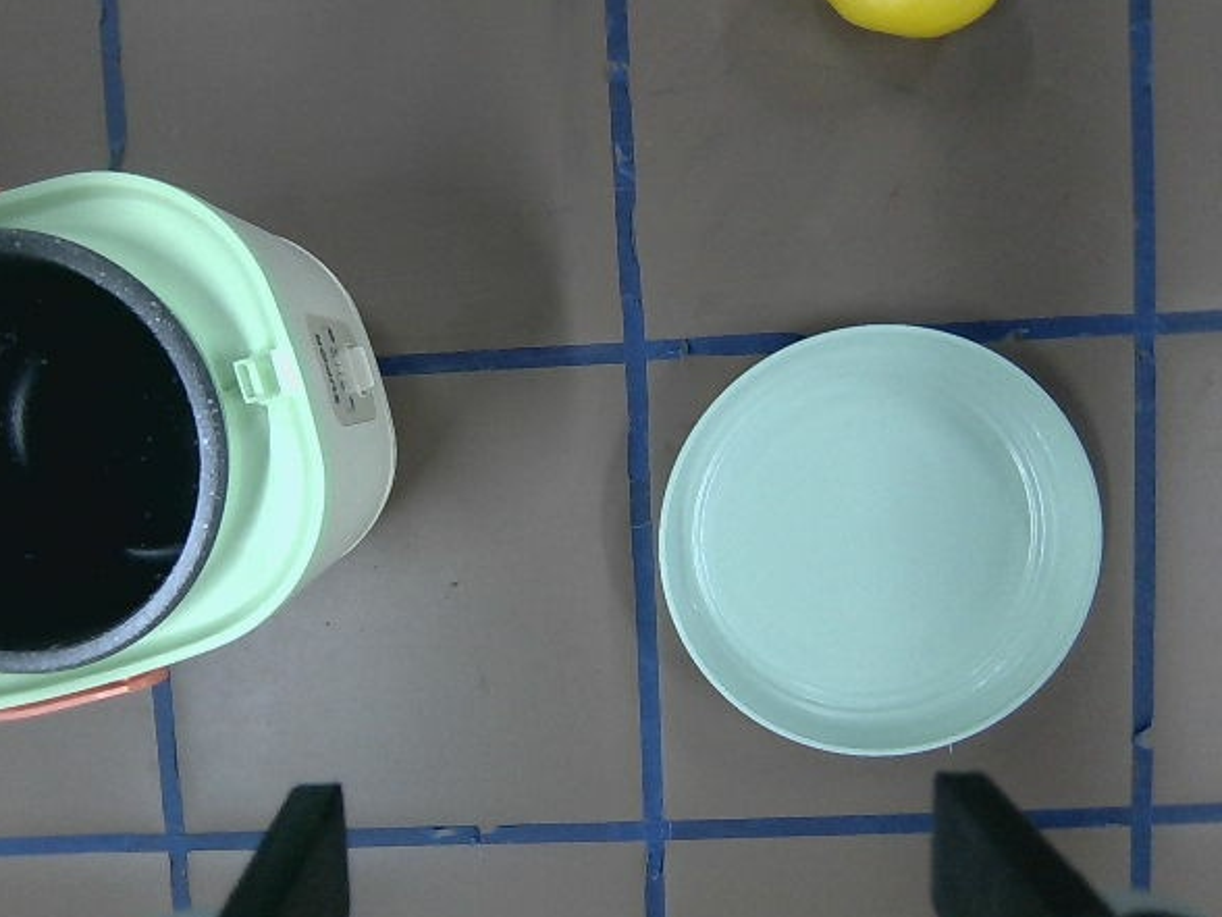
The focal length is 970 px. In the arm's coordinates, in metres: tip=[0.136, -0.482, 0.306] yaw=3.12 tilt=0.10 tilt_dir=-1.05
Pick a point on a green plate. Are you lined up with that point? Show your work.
Green plate: at (882, 531)
Spot straight below the gripper: (622, 548)
Gap right in the image ≈ 0.125 m
Gap up in the image ≈ 0.007 m
Image right, in the arm's axes = (cos(yaw), sin(yaw)) = (cos(3.12), sin(3.12)) = (-1.000, 0.022)
Image up, in the arm's axes = (-sin(yaw), cos(yaw)) = (-0.022, -1.000)
Move = gap right × image right + gap up × image up = 0.125 × (-1.000, 0.022) + 0.007 × (-0.022, -1.000) = (-0.125, -0.004) m
New position = tip + move = (0.136, -0.482) + (-0.125, -0.004) = (0.011, -0.486) m
Distance to move = √((-0.125)² + (-0.004)²) = 0.125 m
Lined up (within 0.02 m)? 0.125 ≥ 0.02, so no
